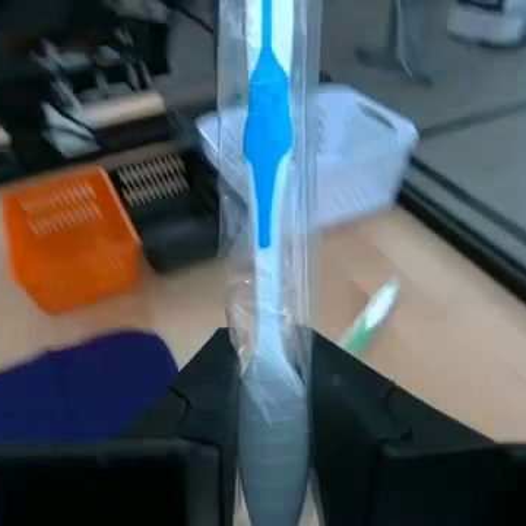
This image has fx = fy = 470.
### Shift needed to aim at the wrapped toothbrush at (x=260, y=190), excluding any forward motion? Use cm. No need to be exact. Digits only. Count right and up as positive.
[0, 4]

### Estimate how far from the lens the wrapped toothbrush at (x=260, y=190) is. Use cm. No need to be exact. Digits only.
10

